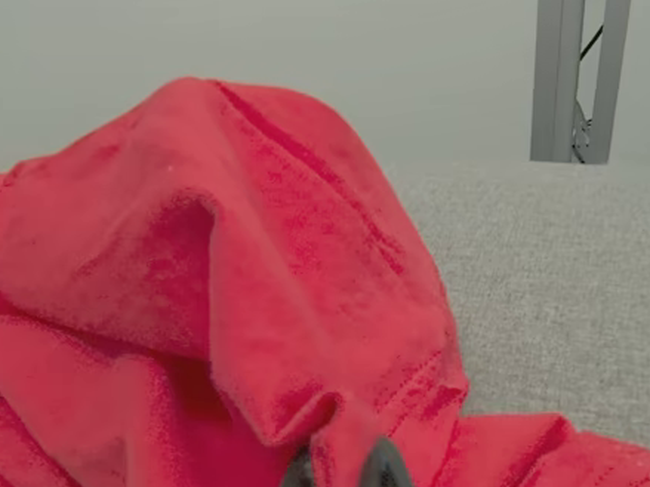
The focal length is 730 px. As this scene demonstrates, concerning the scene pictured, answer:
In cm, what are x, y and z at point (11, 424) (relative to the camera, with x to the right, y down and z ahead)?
(-7.7, 4.3, 17.3)

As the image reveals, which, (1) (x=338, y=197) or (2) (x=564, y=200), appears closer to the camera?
(1) (x=338, y=197)

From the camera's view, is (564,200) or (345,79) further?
(345,79)

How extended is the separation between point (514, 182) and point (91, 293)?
0.796 ft

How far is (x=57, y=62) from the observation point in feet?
2.600

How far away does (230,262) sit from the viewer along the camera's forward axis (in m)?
0.119

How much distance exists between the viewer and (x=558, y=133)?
2.169 feet

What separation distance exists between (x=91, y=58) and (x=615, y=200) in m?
0.603

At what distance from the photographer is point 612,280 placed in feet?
0.823

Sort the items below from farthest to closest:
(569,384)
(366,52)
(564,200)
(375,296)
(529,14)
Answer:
1. (366,52)
2. (529,14)
3. (564,200)
4. (569,384)
5. (375,296)

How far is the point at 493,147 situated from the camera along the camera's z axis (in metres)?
0.679

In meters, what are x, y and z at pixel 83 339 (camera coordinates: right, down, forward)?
(-0.056, 0.022, 0.167)

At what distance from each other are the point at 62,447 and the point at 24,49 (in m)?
0.731

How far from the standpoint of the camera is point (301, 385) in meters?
0.106

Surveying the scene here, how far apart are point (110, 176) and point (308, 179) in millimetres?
43

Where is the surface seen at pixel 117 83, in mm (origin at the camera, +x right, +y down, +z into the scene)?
(-208, -155, 779)

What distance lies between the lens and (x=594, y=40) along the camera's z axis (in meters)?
0.626

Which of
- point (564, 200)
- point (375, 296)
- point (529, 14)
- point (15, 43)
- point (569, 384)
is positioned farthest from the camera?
point (15, 43)

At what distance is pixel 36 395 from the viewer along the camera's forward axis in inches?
6.44

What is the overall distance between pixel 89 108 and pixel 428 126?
1.167 feet

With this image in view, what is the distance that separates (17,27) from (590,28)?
21.47 inches

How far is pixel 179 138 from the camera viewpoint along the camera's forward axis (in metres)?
0.149
